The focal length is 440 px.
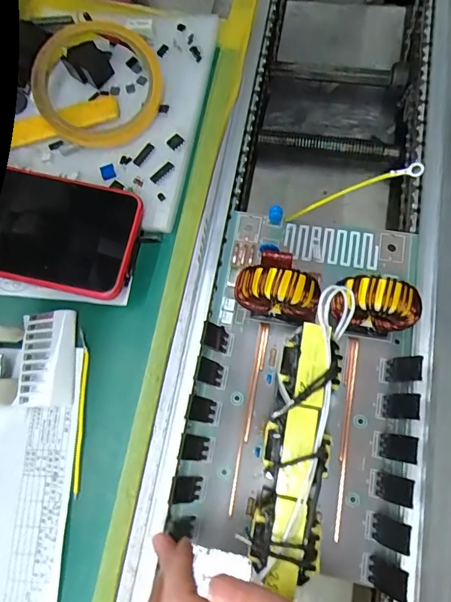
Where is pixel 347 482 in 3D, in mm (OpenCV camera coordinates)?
(75, 112, 271)

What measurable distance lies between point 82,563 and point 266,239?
236 mm

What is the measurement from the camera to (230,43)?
35.4cm

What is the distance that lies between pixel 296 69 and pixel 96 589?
18.16 inches

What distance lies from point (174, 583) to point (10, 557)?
0.439ft

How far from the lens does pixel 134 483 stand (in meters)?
0.26

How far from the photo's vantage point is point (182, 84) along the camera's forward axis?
0.34 meters

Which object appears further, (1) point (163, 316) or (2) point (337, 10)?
(2) point (337, 10)

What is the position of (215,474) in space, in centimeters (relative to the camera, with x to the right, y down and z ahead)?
(-0.6, 10.9, 27.6)

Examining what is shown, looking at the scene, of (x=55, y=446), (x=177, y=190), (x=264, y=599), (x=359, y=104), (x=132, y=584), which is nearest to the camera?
(x=264, y=599)

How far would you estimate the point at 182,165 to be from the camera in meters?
0.32

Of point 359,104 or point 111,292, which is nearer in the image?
point 111,292

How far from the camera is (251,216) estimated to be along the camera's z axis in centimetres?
32.5

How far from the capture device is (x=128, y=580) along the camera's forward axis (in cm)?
25.4

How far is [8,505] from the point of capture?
0.27 meters

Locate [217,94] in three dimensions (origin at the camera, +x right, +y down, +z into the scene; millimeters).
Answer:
(-6, -162, 346)

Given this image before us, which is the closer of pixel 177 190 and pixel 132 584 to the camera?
pixel 132 584

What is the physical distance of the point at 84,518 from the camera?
0.27 metres

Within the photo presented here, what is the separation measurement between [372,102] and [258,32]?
0.16m

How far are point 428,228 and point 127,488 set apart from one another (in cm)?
25.9

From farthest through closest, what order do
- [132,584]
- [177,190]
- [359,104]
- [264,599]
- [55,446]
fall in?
[359,104] > [177,190] > [55,446] > [132,584] > [264,599]

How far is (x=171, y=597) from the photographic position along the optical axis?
7.34 inches

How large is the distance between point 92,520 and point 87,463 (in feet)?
0.11
